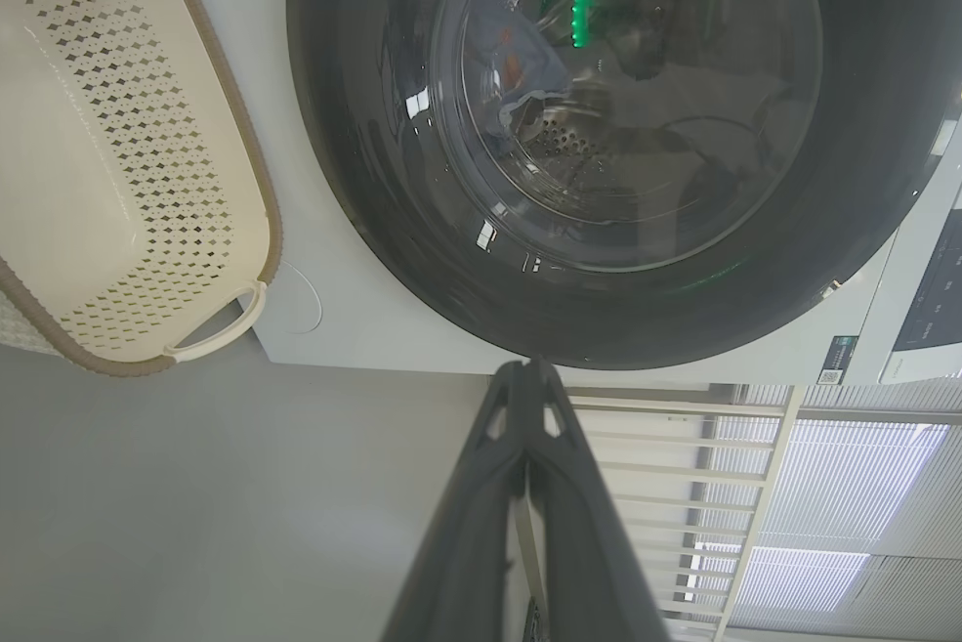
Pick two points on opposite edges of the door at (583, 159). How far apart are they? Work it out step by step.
Actual size ≈ 44.0 cm
Opposite edges: (317, 159), (931, 159)
Size in pixels = 931 − 317 = 614 px
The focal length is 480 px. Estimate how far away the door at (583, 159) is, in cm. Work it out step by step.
Depth = focal length × actual size ÷ size in pixels = 480 × 44.0 ÷ 614 = 34.4 cm
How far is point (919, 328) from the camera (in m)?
0.43
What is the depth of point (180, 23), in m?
0.34
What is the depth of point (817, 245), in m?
0.36
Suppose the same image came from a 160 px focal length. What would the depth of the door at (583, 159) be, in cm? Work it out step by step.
Depth = focal length × actual size ÷ size in pixels = 160 × 44.0 ÷ 614 = 11.5 cm
